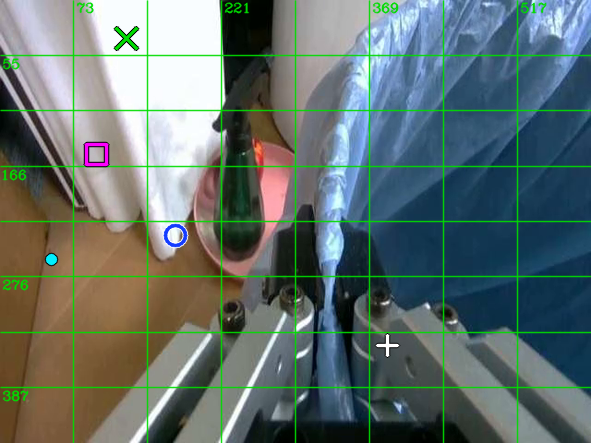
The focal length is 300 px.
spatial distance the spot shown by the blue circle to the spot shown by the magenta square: 13 cm
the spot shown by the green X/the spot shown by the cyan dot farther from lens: The spot shown by the cyan dot
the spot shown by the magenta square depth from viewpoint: 37 cm
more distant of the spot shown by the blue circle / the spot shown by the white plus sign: The spot shown by the blue circle
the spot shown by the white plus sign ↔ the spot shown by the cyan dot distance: 52 cm
